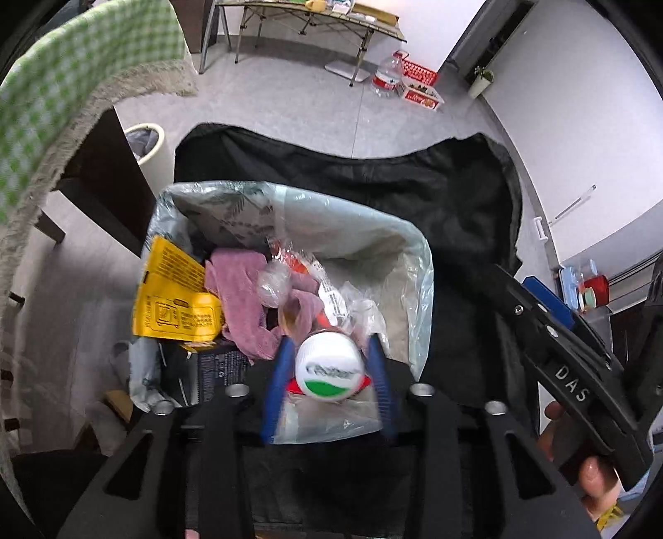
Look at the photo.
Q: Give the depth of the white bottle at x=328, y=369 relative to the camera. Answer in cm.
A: 10.7 cm
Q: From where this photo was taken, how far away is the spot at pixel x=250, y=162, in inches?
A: 12.7 in
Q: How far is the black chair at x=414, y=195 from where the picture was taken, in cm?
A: 32.8 cm
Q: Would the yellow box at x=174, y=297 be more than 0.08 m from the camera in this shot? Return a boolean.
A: true
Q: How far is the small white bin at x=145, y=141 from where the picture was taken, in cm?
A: 53.5 cm
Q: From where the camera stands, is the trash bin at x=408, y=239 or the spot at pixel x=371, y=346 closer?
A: the spot at pixel x=371, y=346
